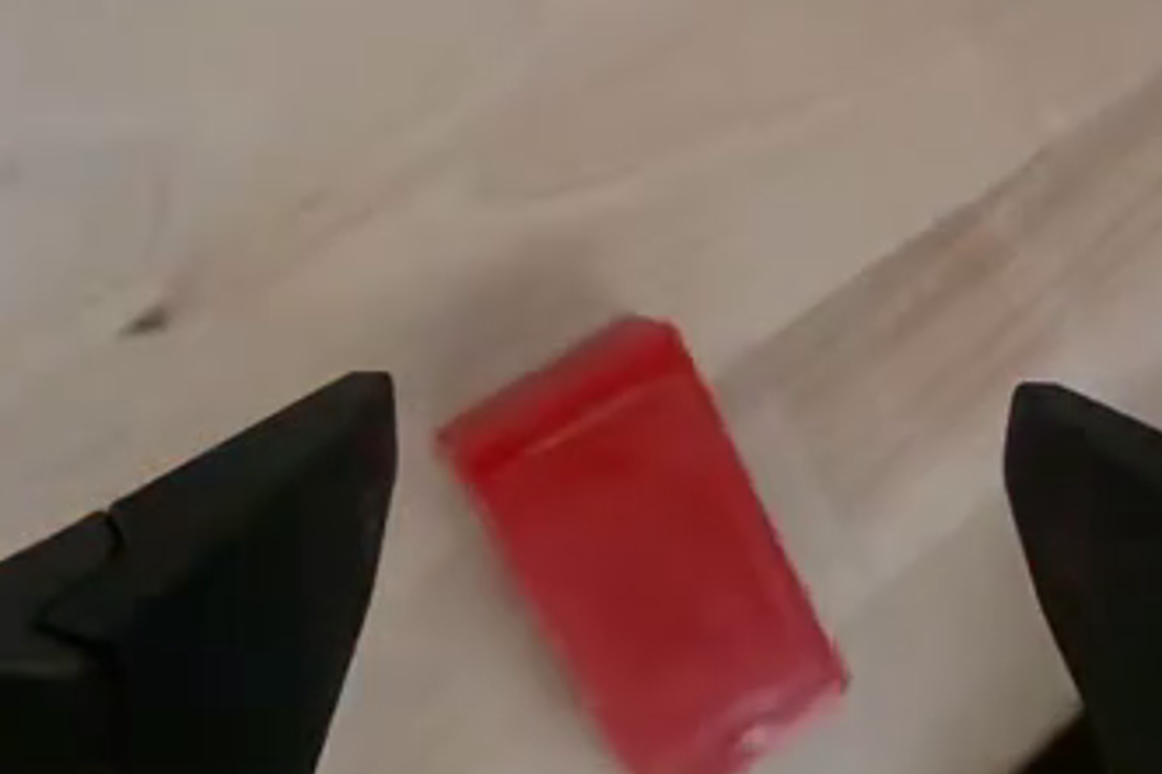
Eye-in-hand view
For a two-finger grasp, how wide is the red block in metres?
Side to side, the width of the red block is about 0.036m.

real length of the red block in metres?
The actual length of the red block is close to 0.062m.

